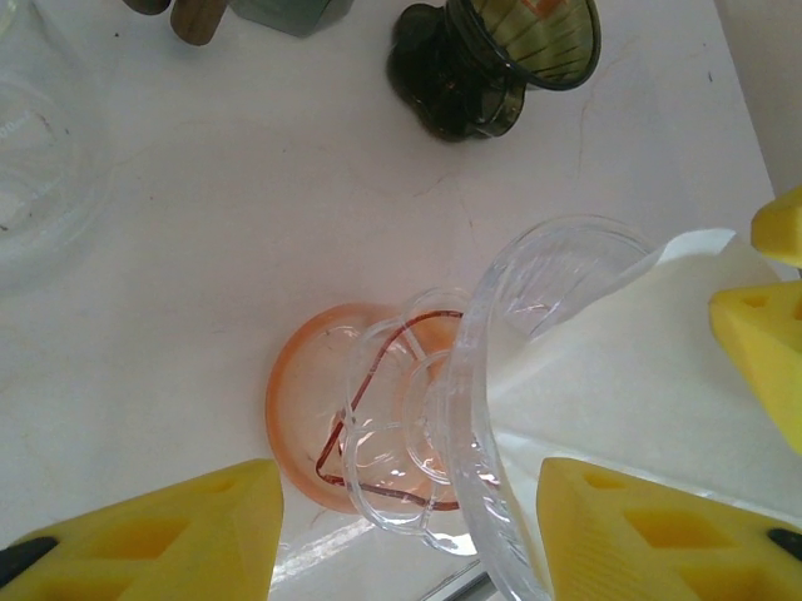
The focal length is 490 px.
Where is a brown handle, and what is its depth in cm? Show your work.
Pixel: (196, 18)
Edges: (172, 23), (218, 23)
Span in the image = 218 - 172 = 46 px
True span ≈ 2.2 cm
Depth = focal length · true span / span in the image = 490 · 2.2 / 46 = 23.4 cm
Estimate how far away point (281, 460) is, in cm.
23.3
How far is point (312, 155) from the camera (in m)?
0.274
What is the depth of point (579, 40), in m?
0.291
